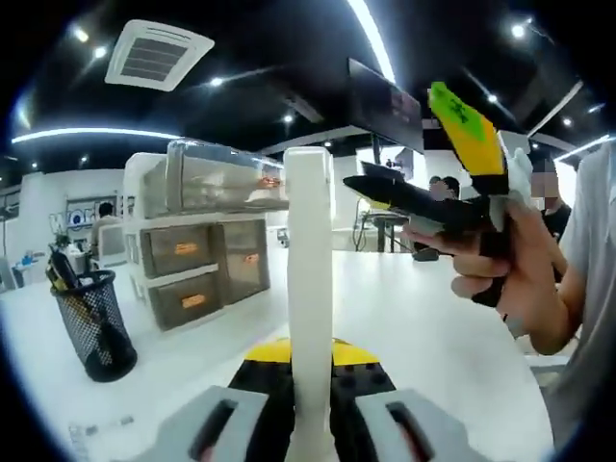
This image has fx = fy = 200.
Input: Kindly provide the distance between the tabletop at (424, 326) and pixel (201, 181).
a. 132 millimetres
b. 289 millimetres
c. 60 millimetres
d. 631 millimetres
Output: b
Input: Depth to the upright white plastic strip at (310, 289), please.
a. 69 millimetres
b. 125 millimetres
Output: a
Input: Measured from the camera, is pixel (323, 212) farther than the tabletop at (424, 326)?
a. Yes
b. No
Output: b
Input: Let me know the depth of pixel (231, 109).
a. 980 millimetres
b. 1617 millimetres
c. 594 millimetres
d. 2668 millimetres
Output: d
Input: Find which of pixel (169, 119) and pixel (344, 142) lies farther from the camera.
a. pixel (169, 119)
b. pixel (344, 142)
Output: b
